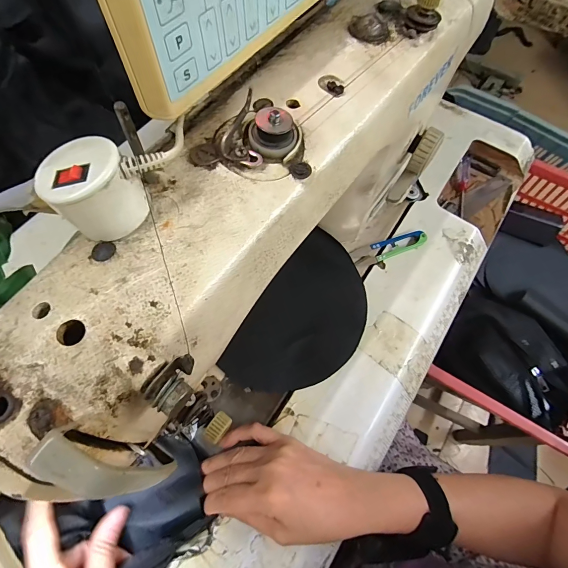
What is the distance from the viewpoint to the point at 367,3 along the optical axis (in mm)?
259

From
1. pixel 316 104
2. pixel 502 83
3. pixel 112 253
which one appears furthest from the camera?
pixel 502 83

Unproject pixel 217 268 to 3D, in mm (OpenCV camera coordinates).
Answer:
(-32, -8, 166)

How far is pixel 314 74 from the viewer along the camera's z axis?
21.9cm

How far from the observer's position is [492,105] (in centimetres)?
101.9

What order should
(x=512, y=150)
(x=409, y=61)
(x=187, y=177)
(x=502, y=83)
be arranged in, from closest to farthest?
(x=187, y=177)
(x=409, y=61)
(x=512, y=150)
(x=502, y=83)

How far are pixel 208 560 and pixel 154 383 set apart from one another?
0.813 ft

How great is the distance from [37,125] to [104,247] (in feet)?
2.087

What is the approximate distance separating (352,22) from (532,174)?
600 millimetres

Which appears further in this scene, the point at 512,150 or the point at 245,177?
the point at 512,150

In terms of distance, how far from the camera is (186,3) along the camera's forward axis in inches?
6.12

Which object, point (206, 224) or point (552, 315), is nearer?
point (206, 224)

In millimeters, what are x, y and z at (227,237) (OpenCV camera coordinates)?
(-28, -23, 170)

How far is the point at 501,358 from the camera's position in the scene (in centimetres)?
60.4

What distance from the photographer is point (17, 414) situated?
0.130 m

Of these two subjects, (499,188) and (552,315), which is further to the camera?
(552,315)

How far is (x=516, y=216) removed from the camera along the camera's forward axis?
0.688m

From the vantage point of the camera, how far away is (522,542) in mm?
299

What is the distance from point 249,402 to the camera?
348mm

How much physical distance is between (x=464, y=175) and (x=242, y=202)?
1.500ft

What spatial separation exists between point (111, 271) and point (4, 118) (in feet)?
2.082

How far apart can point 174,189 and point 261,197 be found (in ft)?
0.148

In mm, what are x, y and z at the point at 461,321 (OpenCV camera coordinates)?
(316, 67, 614)
